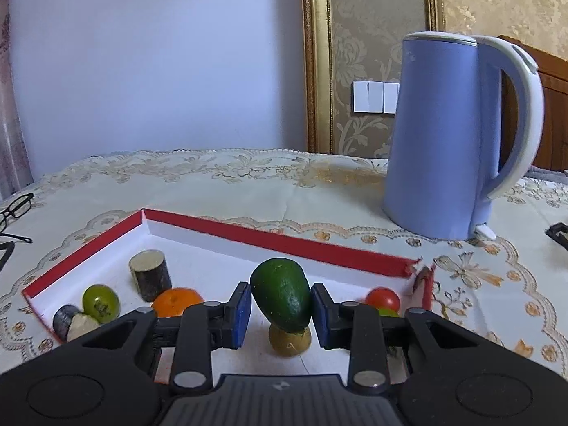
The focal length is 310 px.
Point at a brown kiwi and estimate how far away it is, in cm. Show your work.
Position in the image: (290, 343)
Edges: (269, 340), (311, 343)
Span in pixels = √((311 - 269)² + (343 - 340)²) = 42 px
Actual span ≈ 2.8 cm
Distance = focal length · actual span / span in pixels = 310 · 2.8 / 42 = 20.7 cm
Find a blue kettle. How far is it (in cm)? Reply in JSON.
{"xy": [455, 132], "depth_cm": 26.9}
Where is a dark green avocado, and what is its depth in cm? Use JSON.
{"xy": [282, 293], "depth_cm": 12.9}
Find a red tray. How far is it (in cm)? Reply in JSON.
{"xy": [284, 244], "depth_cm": 27.9}
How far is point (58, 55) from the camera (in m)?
0.81
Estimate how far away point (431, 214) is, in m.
0.31
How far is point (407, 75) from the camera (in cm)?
29.6
